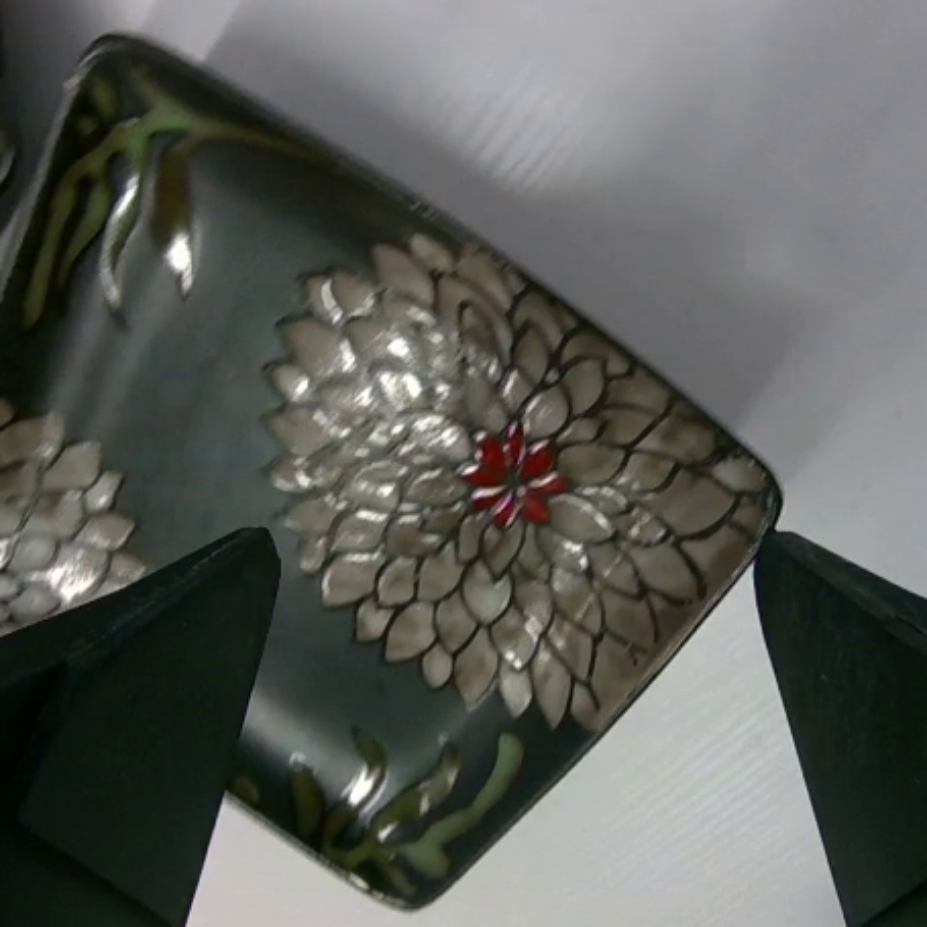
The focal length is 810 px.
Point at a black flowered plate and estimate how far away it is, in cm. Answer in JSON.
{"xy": [239, 335], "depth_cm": 20.6}
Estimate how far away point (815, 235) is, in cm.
19.8
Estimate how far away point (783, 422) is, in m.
0.215
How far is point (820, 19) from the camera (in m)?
0.183
